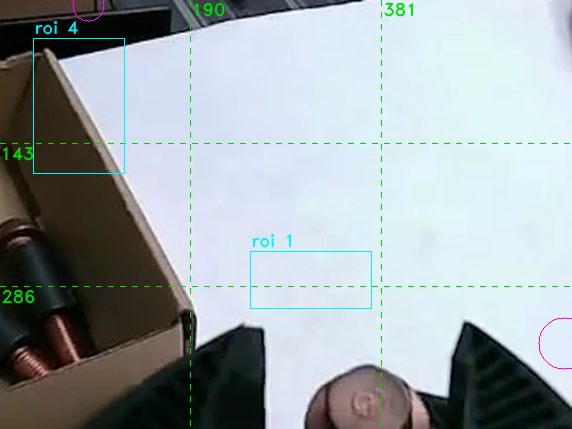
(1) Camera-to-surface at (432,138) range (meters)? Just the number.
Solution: 0.42
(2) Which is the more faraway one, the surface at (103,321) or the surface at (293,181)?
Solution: surface at (293,181)
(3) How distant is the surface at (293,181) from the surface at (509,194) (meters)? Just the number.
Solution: 0.11
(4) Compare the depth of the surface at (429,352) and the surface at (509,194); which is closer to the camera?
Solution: surface at (429,352)
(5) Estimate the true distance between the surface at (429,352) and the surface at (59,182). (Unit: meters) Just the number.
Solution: 0.18
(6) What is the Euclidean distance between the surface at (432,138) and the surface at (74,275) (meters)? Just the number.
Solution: 0.20
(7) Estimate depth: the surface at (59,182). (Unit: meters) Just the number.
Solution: 0.35
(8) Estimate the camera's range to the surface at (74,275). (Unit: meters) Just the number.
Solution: 0.34
